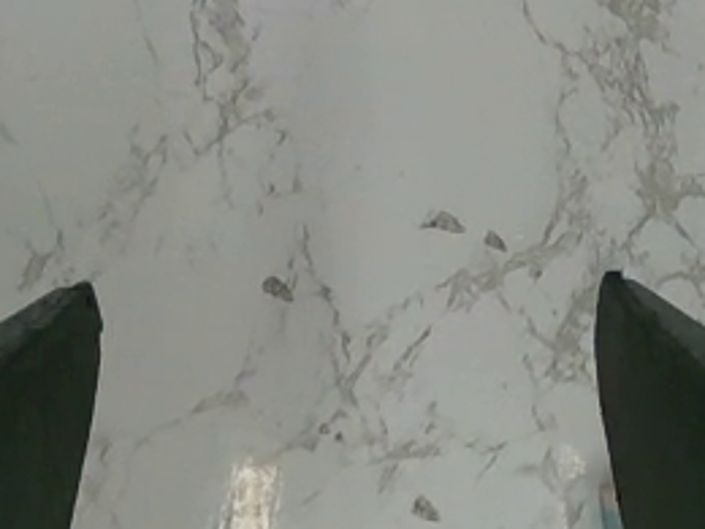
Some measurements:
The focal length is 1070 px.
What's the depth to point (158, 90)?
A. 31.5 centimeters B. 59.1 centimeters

A. 31.5 centimeters

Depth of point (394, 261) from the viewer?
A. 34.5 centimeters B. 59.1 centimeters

A. 34.5 centimeters

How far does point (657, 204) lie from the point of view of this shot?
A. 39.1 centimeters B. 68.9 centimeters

A. 39.1 centimeters

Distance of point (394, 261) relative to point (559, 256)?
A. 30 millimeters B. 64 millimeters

B. 64 millimeters

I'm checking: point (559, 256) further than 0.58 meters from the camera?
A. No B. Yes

A. No

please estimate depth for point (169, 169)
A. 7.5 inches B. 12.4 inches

B. 12.4 inches

